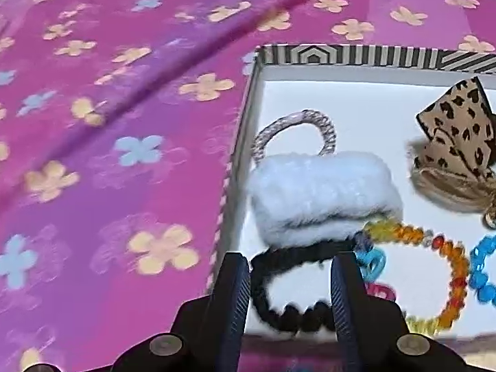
If a push sent the leopard bow @ (453,174) sliding away from the white fluffy scrunchie @ (304,199), which direction would it head from the camera's viewpoint, right or left?
Options: right | left
Answer: right
If the photo is flipped horizontally, on which side of the leopard bow @ (453,174) would the black scrunchie @ (274,261) appear: right or left?
Options: right | left
Answer: right
If the picture were flipped upside down, would the black scrunchie @ (274,261) be above the white fluffy scrunchie @ (304,199)?
Options: no | yes
Answer: yes
